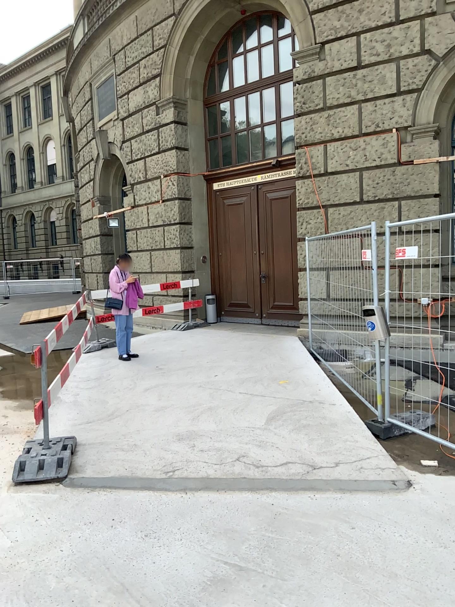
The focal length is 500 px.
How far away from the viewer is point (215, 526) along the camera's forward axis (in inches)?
120

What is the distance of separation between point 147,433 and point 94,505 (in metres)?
1.25

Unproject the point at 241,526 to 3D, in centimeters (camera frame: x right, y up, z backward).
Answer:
(8, -135, -304)

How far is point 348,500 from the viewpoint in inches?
132

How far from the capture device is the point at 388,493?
136 inches

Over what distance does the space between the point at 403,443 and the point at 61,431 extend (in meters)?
3.10

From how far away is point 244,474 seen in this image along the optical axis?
3.77 m

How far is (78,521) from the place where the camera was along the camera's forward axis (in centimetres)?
315

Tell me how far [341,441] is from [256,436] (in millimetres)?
746

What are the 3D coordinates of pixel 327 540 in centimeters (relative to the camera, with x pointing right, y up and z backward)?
(56, -136, -287)

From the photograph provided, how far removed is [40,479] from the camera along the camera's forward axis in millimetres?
3721

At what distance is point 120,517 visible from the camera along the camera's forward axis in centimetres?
320

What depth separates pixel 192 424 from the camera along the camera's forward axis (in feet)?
15.9

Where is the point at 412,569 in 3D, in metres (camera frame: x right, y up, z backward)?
(0.94, -1.37, -2.58)

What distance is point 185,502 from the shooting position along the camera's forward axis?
3395 millimetres
